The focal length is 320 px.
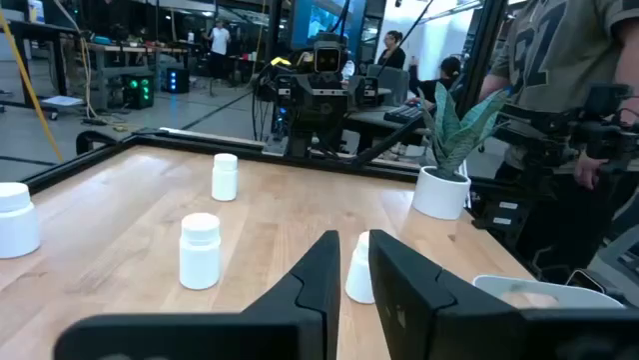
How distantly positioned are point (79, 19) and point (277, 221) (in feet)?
12.829

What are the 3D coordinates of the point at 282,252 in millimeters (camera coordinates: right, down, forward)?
(-52, 89, 419)

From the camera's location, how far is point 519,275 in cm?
45.9

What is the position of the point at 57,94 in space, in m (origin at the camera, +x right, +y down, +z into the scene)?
(-2.813, -0.943, 3.396)

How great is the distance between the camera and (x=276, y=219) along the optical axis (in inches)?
19.71

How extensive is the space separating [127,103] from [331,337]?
13.739 feet

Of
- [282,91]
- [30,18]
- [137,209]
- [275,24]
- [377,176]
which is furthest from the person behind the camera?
[30,18]

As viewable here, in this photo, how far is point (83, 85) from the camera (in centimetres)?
336.6

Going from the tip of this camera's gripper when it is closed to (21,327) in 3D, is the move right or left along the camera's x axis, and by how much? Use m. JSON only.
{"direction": "left", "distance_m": 0.253}

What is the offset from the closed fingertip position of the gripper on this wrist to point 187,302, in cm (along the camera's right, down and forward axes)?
(-14.1, 9.6, 20.1)

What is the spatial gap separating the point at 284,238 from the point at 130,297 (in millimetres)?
199

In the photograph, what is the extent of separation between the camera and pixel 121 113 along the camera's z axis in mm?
3250

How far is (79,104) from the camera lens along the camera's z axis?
327.0 cm

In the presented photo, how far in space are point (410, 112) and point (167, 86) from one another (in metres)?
3.808

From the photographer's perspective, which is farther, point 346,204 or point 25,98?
point 25,98

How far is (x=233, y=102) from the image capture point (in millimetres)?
4048

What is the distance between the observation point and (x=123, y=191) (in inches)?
20.06

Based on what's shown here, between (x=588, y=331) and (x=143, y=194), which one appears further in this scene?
(x=143, y=194)

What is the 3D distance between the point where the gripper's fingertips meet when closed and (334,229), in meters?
0.395

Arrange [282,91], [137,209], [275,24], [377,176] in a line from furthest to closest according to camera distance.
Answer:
[275,24], [377,176], [282,91], [137,209]

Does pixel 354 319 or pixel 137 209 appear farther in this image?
pixel 137 209

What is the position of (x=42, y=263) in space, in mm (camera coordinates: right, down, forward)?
(-291, 83, 332)

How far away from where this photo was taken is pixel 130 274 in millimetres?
335

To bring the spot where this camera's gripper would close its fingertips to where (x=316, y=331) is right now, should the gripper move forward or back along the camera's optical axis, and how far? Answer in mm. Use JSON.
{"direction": "back", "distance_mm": 61}

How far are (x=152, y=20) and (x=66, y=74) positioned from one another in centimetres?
109.9

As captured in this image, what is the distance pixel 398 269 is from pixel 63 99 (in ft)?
13.820

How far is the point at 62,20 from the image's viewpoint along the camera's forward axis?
3.082 meters
